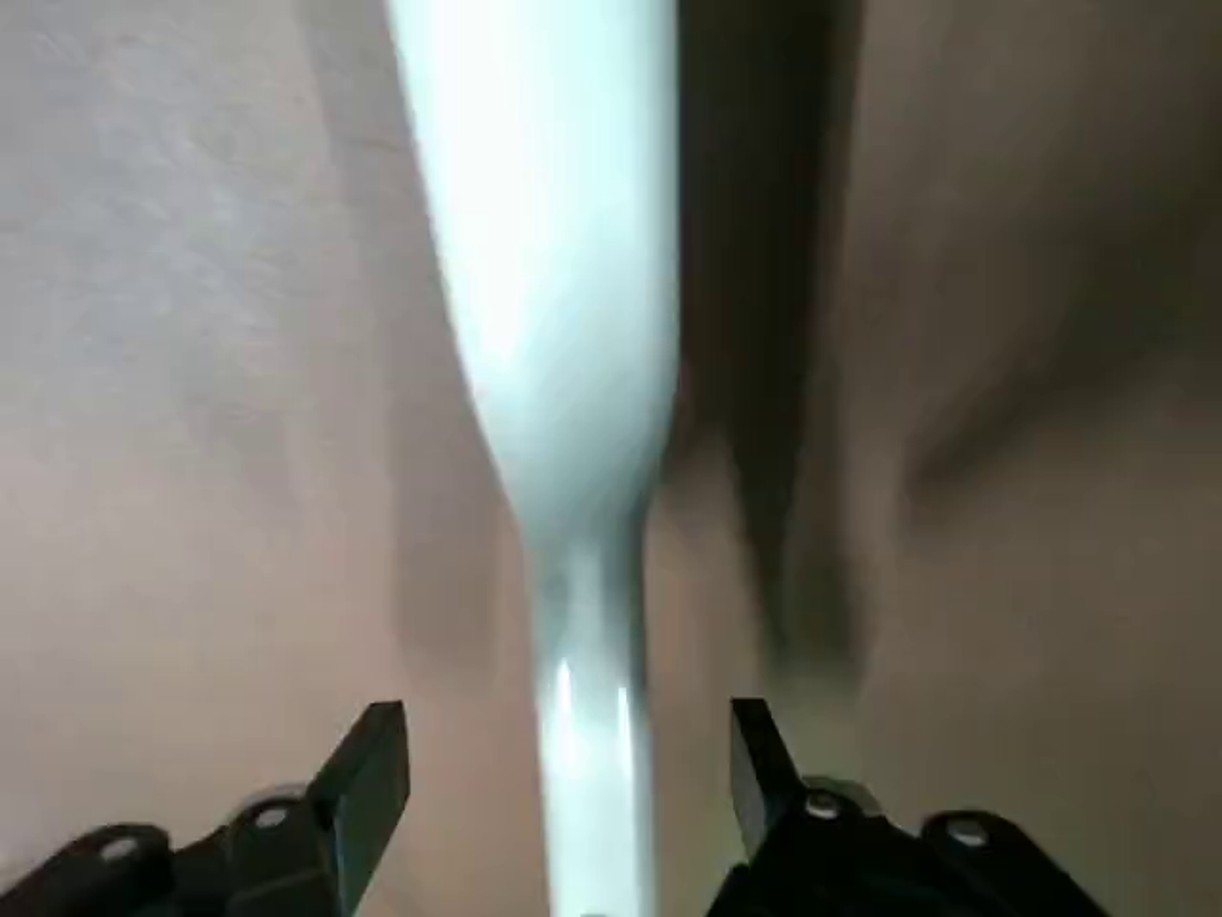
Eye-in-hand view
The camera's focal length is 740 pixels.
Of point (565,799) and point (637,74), point (637,74) is lower.
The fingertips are 6.3 centimetres off the table.
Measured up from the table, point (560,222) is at 6.4 centimetres.
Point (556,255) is 6.5 centimetres above the table.
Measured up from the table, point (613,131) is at 6.0 centimetres.
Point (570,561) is 6.7 centimetres above the table.
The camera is 16.5 centimetres above the table.
